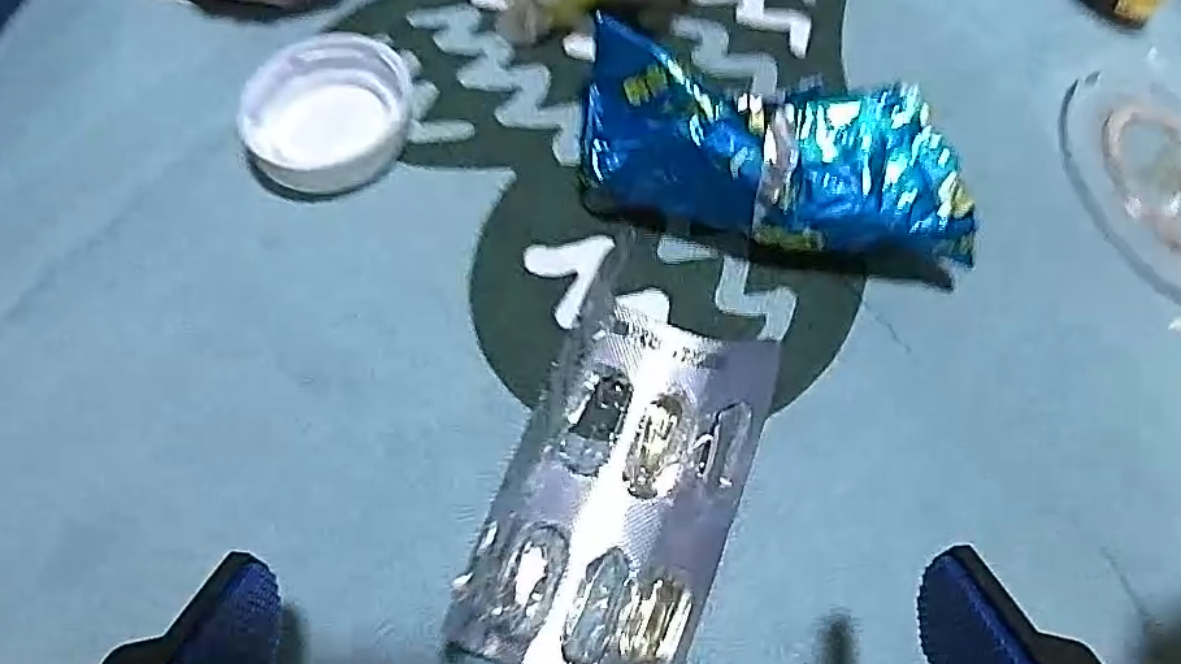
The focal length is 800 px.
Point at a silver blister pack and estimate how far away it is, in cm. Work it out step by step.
Position in the image: (590, 571)
Edge pixels: (513, 457), (725, 536)
Size in pixels = √((725 − 513)² + (536 − 457)²) = 226 px
True size ≈ 4.2 cm
Distance from the camera = focal length × true size ÷ size in pixels = 800 × 4.2 ÷ 226 = 14.9 cm
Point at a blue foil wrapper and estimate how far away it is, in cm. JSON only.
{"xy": [799, 172], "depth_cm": 15.4}
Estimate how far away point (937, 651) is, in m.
0.105
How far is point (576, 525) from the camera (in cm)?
14.4
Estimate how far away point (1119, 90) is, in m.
0.213
